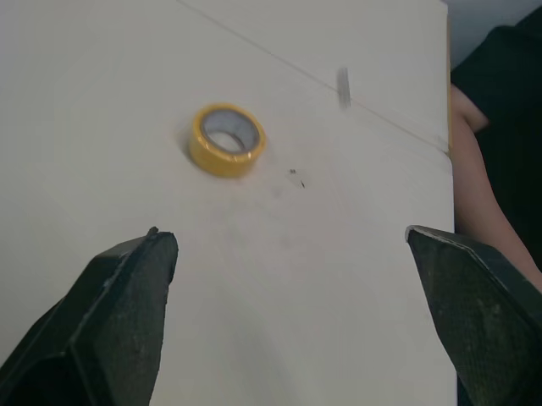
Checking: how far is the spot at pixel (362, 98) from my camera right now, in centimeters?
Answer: Its depth is about 32.6 cm.
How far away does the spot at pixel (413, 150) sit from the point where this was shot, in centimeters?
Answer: Roughly 31.4 cm from the viewpoint.
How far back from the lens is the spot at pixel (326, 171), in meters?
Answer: It's roughly 0.249 m from the lens.
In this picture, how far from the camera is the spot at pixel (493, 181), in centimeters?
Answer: That's 46.3 cm.
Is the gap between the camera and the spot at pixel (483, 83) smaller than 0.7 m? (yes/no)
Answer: Yes.
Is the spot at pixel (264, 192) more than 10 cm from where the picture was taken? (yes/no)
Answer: Yes.
